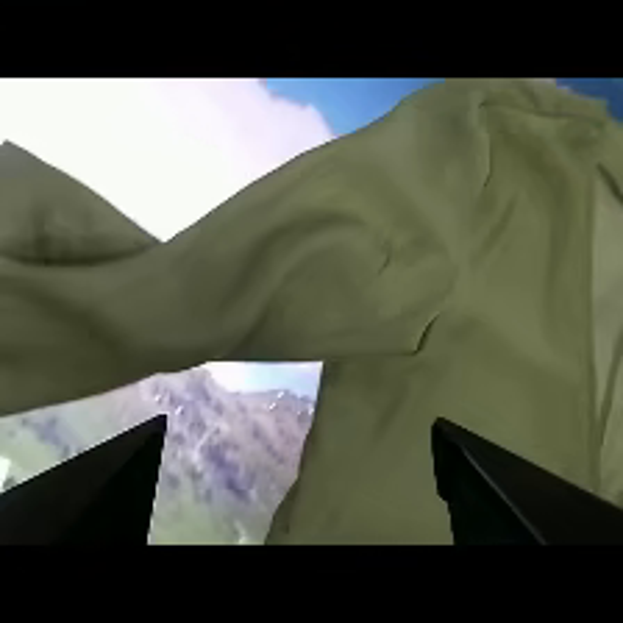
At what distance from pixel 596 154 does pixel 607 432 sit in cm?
20.4

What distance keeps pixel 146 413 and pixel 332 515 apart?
0.421 ft

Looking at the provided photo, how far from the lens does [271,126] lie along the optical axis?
39.9 centimetres

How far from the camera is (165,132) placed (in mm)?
372

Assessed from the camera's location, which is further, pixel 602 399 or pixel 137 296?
pixel 602 399

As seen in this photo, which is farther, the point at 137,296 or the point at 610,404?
the point at 610,404

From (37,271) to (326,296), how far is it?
0.533 feet

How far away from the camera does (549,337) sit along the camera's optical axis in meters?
0.47

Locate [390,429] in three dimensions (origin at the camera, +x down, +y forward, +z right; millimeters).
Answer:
(67, 419, 63)

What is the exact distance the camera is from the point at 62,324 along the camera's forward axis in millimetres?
339

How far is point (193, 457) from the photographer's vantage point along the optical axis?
14.71 inches

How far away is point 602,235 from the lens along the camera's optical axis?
492mm

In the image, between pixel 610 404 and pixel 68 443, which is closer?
pixel 68 443

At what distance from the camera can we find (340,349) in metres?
0.41

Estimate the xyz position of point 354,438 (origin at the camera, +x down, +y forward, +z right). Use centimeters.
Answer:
(7.1, 41.3, 4.0)

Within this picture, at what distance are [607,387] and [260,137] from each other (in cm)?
31.0

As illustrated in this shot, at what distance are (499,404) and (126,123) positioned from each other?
294 millimetres

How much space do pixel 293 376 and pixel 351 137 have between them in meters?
0.15

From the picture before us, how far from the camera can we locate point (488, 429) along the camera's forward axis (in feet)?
1.46

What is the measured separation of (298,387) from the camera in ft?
1.32

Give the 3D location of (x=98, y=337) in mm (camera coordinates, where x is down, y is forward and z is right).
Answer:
(8, 347, -100)
